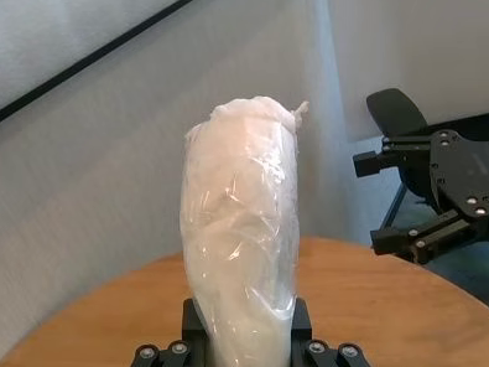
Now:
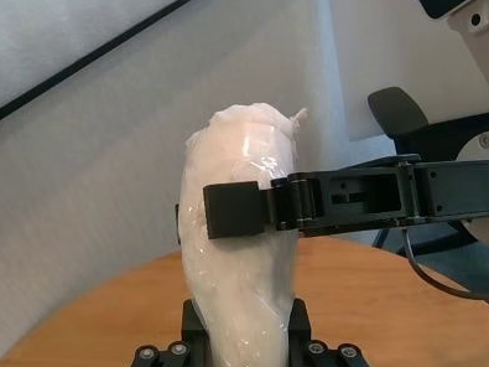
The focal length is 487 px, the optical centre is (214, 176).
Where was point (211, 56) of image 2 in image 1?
[209, 58]
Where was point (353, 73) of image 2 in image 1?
[352, 75]
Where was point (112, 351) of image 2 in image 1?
[111, 353]
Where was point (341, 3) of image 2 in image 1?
[339, 4]
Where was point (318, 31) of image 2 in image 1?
[317, 33]
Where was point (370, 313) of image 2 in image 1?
[369, 314]
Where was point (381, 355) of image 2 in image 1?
[380, 357]
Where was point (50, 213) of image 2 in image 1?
[49, 216]
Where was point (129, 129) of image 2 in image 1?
[128, 131]
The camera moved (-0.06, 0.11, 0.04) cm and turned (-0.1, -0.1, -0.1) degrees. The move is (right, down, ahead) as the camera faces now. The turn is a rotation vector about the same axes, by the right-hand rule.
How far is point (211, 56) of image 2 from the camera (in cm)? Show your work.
Same point in image 1: (209, 58)
Lens distortion: small
Corrected for the turn = (209, 58) rotated by (0.1, 0.1, 0.1) degrees = (210, 57)
Shift in x = 210 - 211 = -1 px, too small to triangulate
Depth by eye ≈ 84.6 cm
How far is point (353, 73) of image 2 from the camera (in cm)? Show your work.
Same point in image 1: (352, 75)
Lens distortion: small
Corrected for the turn = (352, 75) rotated by (0.1, 0.1, 0.1) degrees = (353, 74)
Shift in y = 74 - 73 = 1 px, too small to triangulate
Depth by eye ≈ 121.0 cm
